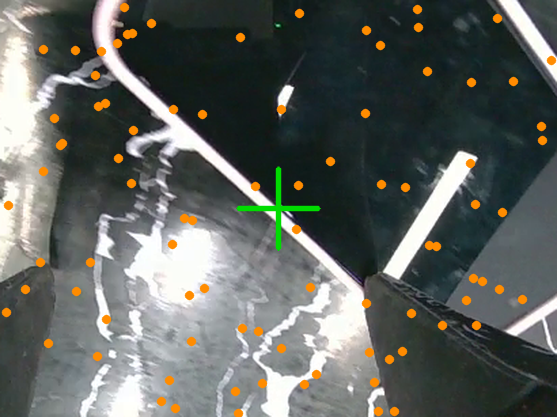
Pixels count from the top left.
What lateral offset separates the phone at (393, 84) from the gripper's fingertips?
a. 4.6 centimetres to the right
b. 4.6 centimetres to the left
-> a
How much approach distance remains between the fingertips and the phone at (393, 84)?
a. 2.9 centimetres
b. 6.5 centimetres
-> a
